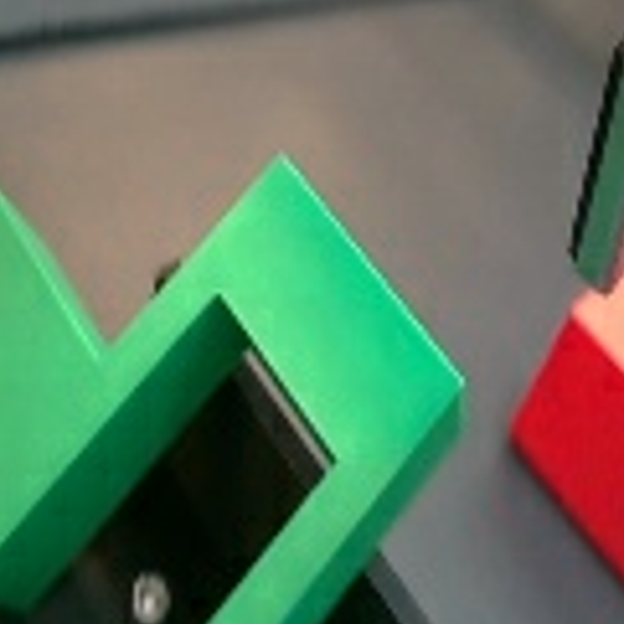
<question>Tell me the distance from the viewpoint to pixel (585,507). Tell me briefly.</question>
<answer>292 millimetres, roughly.</answer>
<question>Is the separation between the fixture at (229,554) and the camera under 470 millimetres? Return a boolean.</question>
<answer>True</answer>
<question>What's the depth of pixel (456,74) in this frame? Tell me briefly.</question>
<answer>Approximately 481 millimetres.</answer>
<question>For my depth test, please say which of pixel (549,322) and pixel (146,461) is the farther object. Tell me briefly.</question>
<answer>Pixel (549,322) is deeper.</answer>
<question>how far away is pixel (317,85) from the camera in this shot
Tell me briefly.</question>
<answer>About 414 millimetres from the camera.</answer>
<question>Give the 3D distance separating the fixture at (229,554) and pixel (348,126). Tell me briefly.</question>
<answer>They're about 212 millimetres apart.</answer>
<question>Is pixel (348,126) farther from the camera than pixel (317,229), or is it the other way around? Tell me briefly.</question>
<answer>Pixel (348,126) is deeper.</answer>
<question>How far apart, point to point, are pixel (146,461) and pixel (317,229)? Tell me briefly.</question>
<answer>Around 63 millimetres, point to point.</answer>
